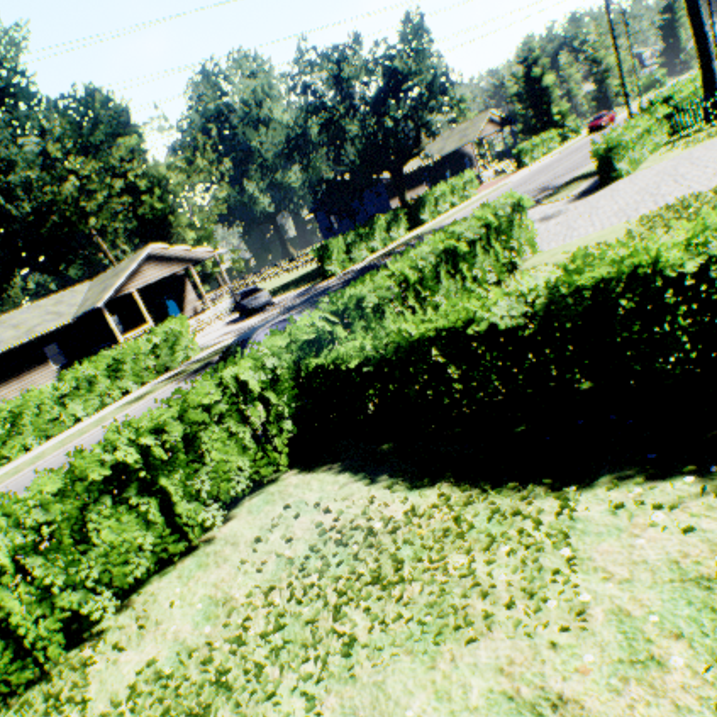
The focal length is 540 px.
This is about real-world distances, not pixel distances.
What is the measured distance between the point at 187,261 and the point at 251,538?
1378 inches

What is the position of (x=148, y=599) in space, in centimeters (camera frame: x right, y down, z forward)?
(-287, 328, 688)

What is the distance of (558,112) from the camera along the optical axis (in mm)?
66316

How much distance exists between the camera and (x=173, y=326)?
26865mm

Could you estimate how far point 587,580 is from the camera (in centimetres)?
442

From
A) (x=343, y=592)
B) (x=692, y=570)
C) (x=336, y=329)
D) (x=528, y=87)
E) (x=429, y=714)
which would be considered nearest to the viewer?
(x=429, y=714)

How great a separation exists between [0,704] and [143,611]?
184cm

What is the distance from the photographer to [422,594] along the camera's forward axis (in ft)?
16.7

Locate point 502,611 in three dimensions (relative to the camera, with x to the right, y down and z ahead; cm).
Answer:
(121, 215, 449)

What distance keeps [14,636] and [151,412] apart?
337 cm

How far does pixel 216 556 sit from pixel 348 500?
6.70ft

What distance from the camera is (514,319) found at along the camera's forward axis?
273 inches

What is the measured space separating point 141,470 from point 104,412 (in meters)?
16.7

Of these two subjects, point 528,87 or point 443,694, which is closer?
point 443,694

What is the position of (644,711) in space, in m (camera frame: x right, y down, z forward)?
(1.72, 2.14, 3.21)

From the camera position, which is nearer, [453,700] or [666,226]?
[453,700]

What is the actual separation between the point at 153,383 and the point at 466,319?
20.1 metres

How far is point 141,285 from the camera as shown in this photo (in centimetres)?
3639

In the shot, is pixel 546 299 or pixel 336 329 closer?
pixel 546 299

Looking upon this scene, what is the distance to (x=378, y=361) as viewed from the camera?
8.72 meters

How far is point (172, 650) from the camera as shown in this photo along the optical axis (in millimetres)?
5664

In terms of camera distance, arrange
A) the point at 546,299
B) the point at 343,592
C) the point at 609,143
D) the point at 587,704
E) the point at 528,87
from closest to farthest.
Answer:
the point at 587,704
the point at 343,592
the point at 546,299
the point at 609,143
the point at 528,87

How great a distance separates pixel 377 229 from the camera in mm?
39427
